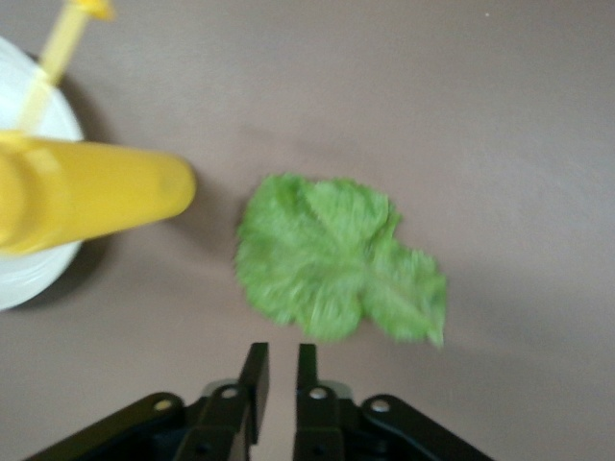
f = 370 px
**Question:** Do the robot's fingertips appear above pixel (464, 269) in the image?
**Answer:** No

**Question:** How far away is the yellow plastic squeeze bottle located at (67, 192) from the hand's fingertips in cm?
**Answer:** 11.2 cm

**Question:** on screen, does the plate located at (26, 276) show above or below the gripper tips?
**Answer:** Above

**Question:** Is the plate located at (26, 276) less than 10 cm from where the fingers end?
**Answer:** No

